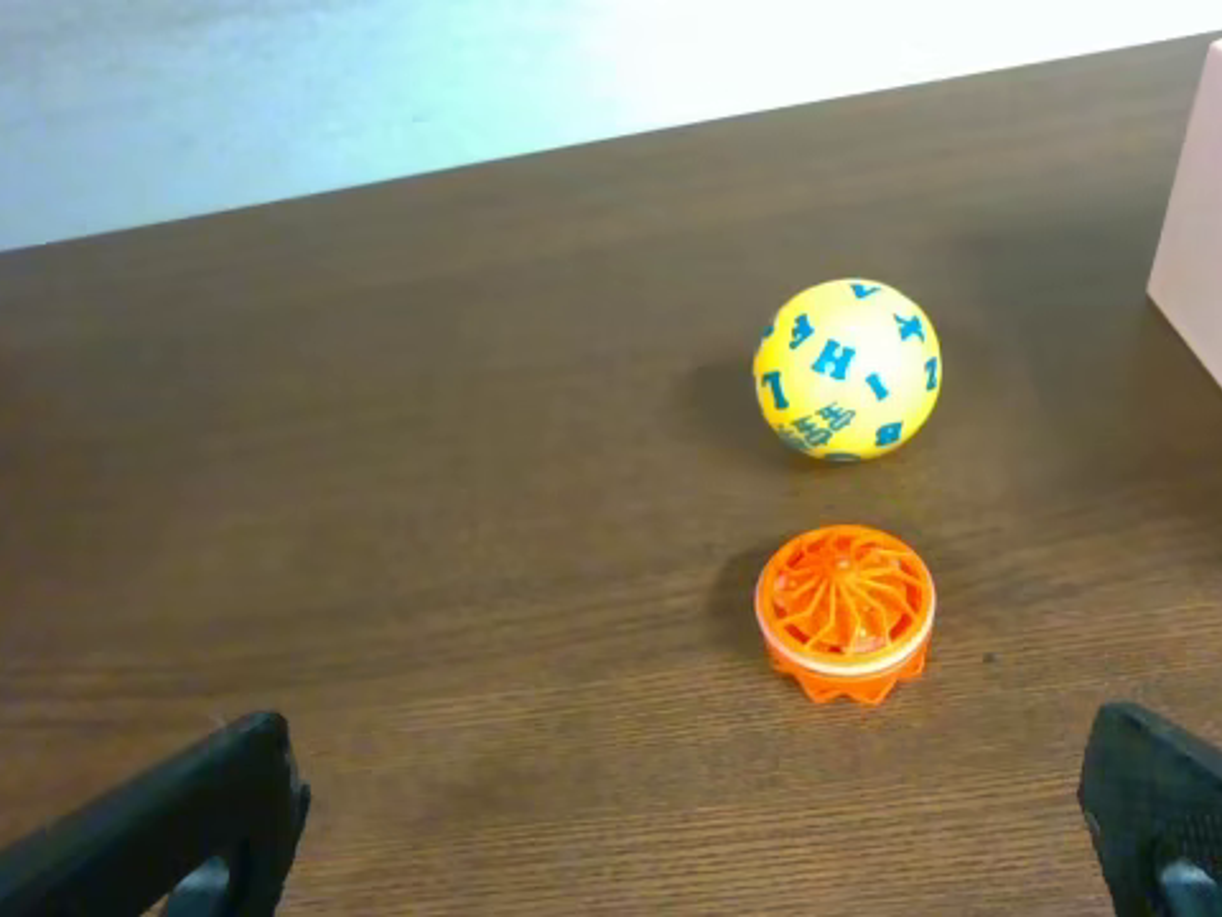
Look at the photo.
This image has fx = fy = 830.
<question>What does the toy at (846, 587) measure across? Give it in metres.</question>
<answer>0.050 m or so.</answer>
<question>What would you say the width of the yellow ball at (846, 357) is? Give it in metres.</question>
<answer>Roughly 0.063 m.</answer>
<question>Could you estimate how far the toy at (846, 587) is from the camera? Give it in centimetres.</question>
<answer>Approximately 24.3 cm.</answer>
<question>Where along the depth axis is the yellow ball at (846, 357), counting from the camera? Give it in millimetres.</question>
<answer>Close to 268 mm.</answer>
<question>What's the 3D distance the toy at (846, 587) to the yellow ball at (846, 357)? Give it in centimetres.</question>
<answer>I get 7.5 cm.</answer>
